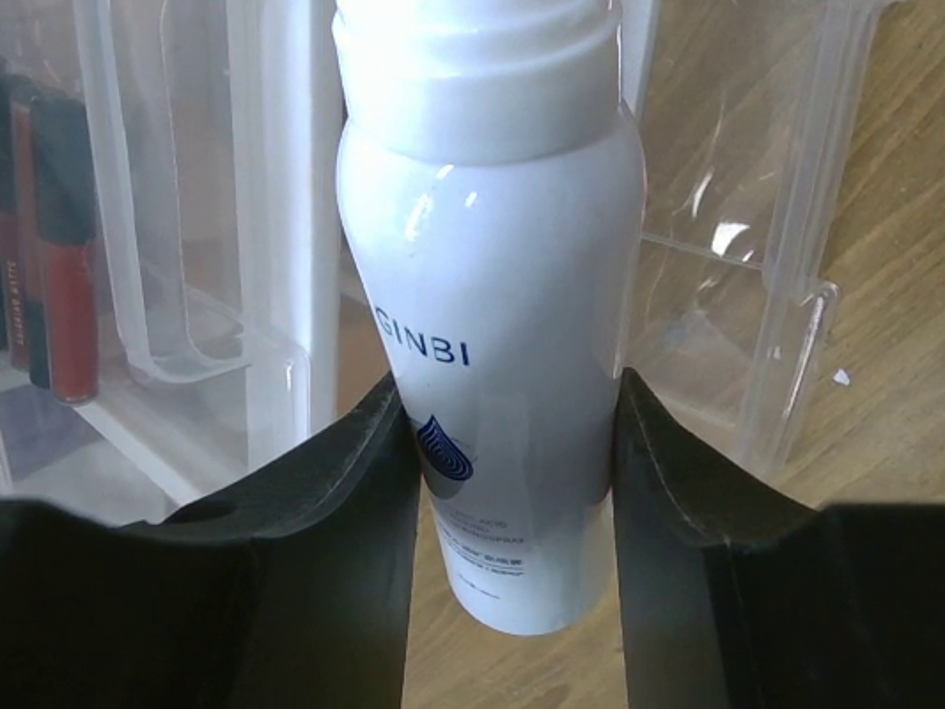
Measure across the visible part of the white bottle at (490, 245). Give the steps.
Real span ≈ 3.7 cm
Endpoints: (351, 248), (636, 242)
Span in the image = √((636 - 351)² + (248 - 242)²) = 285 px
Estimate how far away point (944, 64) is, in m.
0.188
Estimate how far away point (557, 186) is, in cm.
7.9
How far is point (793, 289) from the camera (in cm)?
22.9
